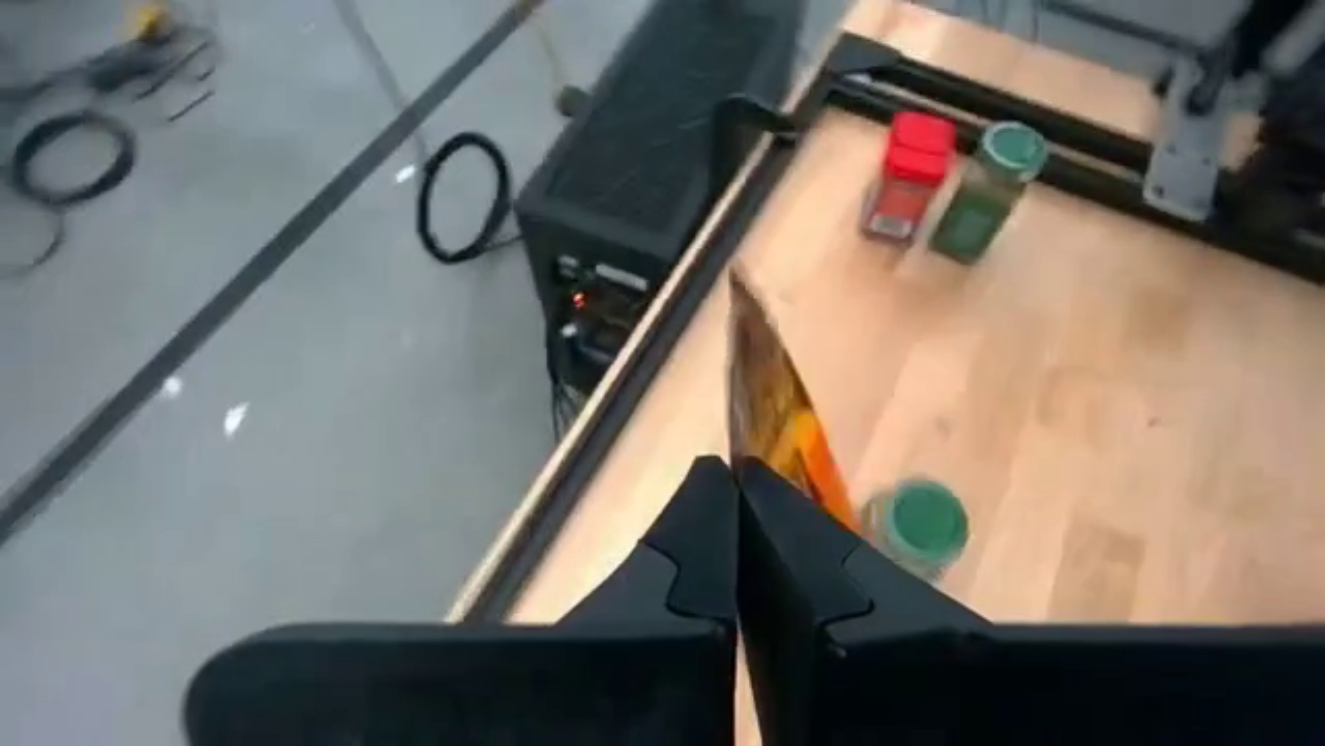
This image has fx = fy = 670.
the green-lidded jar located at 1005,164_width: 3.9 cm
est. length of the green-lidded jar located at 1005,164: 10.8 cm
